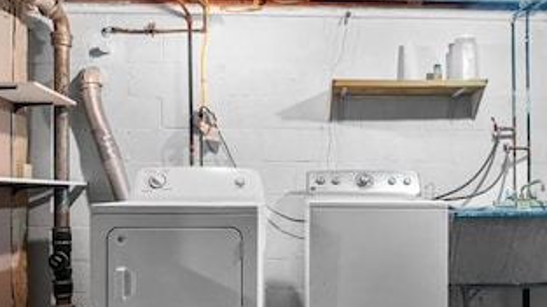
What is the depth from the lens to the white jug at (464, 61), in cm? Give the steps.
Edges: (462, 36), (462, 80)
True size parallel to the image plane ~ 28.3 cm
Apparent size = 80 - 36 = 44 px
Focal length ~ 540 px
Depth = focal length * true size / apparent size = 540 * 28.3 / 44 = 347.3 cm
